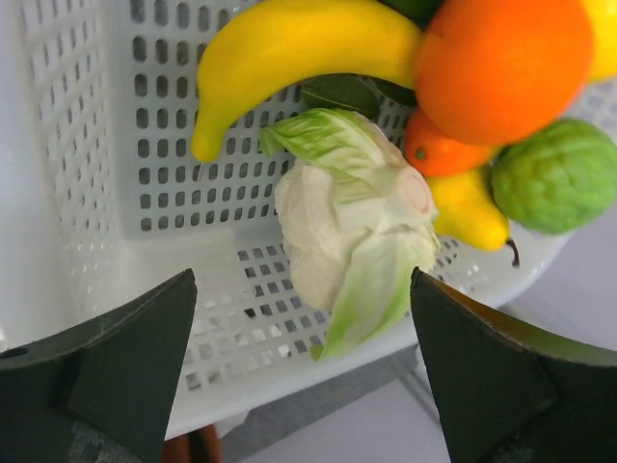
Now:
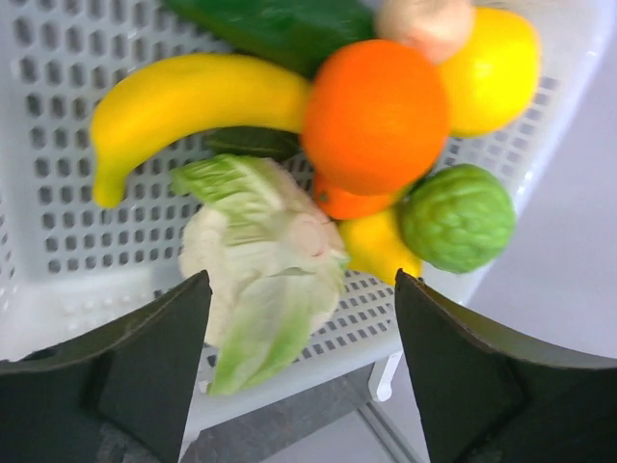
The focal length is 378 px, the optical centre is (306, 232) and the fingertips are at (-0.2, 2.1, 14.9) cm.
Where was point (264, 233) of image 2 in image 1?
[371, 189]
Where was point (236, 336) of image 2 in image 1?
[349, 296]
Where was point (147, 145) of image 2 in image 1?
[256, 91]
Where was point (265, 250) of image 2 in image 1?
[375, 207]
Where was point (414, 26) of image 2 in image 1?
out of view
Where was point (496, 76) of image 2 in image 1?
out of view
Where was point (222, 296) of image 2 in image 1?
[330, 257]
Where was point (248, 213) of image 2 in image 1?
[351, 169]
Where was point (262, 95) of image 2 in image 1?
[376, 38]
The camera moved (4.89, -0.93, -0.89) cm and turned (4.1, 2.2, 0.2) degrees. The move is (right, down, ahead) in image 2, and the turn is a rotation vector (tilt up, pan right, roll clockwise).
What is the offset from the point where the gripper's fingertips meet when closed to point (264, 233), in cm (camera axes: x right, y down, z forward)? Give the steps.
Same point in image 1: (371, 189)
Lens distortion: small
With the camera's turn undone = (371, 189) rotated by (-4.1, -2.2, -0.2) degrees = (356, 216)
Shift in x = 356 - 264 = 92 px
Pixels from centre = 356 - 306 = 50 px
Depth = (focal length × move right - pixels from centre × move ahead) / shift = (378 × 4.89 - 50 × (-0.89)) / 92 = (1848.42 - (-44.5)) / 92 = 1892.92 / 92 = 20.6 cm
Right of the camera = (x - centre x) × depth / focal length = (264 - 306) × 20.6 / 378 = -2.3 cm
Down from the camera = (y - centre y) × depth / focal length = (233 - 232) × 20.6 / 378 = 0.1 cm
Offset = (right, down, depth) - fingertips = (-2.3, 0.1, 20.6) - (-0.2, 2.1, 14.9) = (-2.1, -2.0, 5.7) cm
Would the fingertips close on that exact spot? no
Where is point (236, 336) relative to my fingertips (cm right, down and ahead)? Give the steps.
Same point in image 1: (349, 296)
Lens distortion: small
With the camera's turn undone = (349, 296) rotated by (-4.1, -2.2, -0.2) degrees = (335, 324)
Shift in x = 335 - 236 = 99 px
Pixels from centre = 335 - 306 = 29 px
Depth = (focal length × move right - pixels from centre × move ahead) / shift = (378 × 4.89 - 29 × (-0.89)) / 99 = (1848.42 - (-25.81)) / 99 = 1874.23 / 99 = 18.9 cm
Right of the camera = (x - centre x) × depth / focal length = (236 - 306) × 18.9 / 378 = -3.5 cm
Down from the camera = (y - centre y) × depth / focal length = (336 - 232) × 18.9 / 378 = 5.2 cm
Offset = (right, down, depth) - fingertips = (-3.5, 5.2, 18.9) - (-0.2, 2.1, 14.9) = (-3.3, 3.1, 4.0) cm
Would the fingertips close on that exact spot? no
